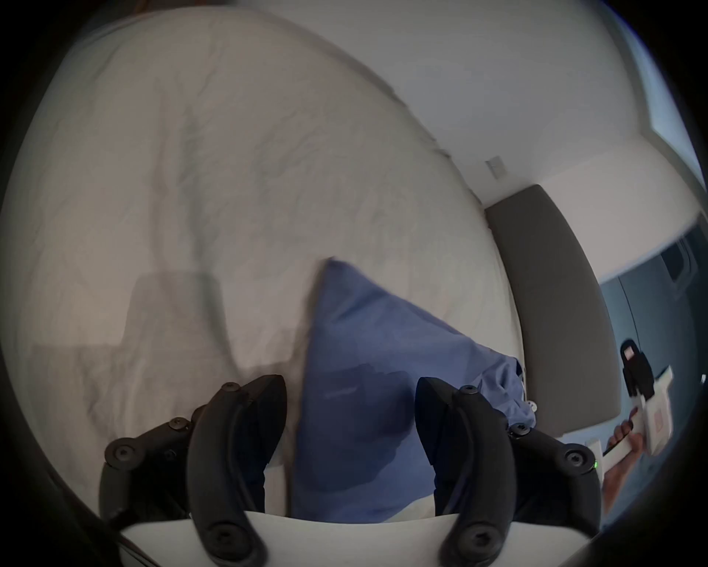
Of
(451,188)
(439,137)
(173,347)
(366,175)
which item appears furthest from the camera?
(439,137)

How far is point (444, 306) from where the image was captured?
0.287 metres

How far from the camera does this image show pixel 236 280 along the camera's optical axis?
0.369 feet

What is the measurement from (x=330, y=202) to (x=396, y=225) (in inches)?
4.11

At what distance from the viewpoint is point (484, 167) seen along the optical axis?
1064 mm

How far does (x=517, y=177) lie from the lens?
3.370 feet

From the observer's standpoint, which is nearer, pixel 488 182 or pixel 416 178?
pixel 416 178

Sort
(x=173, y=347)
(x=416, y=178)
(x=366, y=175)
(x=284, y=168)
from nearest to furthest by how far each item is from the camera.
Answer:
1. (x=173, y=347)
2. (x=284, y=168)
3. (x=366, y=175)
4. (x=416, y=178)

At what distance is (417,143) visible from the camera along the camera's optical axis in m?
0.558

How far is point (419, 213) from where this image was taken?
33.3 cm

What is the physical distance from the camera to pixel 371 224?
0.737 ft

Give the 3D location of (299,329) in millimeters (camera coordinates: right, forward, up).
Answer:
(-35, 129, -28)

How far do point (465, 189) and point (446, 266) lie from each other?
33.86 inches

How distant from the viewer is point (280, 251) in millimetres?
139

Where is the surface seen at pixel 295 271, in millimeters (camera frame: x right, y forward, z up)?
(-41, 143, 10)

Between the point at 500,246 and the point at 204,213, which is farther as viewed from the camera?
the point at 500,246

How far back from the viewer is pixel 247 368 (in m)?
0.102

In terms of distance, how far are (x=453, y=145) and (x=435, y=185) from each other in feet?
2.897

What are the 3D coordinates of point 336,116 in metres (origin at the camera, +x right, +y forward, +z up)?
(-0.028, 0.264, 0.268)

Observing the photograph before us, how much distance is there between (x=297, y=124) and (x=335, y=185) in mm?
98

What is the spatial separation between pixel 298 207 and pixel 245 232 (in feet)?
0.177

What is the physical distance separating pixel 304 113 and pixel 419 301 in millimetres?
286

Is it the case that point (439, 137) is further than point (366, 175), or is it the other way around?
point (439, 137)
